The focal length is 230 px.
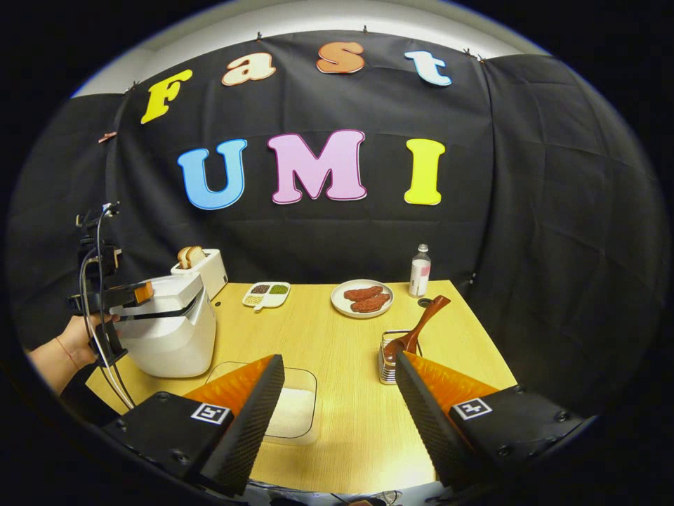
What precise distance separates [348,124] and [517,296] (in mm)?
1052

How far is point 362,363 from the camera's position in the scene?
0.447m

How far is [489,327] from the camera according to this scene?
85.5 cm

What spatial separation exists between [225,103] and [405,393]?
106.5cm

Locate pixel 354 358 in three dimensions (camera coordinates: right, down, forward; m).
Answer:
(0.040, 0.274, 0.466)

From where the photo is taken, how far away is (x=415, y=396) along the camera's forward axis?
0.089 m

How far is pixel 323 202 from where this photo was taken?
82.4 cm

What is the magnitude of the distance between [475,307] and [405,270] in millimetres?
465

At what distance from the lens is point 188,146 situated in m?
0.681

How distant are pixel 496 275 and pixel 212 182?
131.7cm

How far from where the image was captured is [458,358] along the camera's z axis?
41.8 centimetres

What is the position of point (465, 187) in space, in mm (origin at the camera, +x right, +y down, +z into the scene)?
(553, -322, 821)

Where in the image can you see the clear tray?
(293,411)

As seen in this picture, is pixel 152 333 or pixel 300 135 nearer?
pixel 152 333

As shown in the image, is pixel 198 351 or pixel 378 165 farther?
pixel 378 165

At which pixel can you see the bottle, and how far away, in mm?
(419,270), 663 mm

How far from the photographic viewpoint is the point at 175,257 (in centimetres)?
83.7

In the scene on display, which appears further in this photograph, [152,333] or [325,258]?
[325,258]

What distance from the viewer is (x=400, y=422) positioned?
281 mm
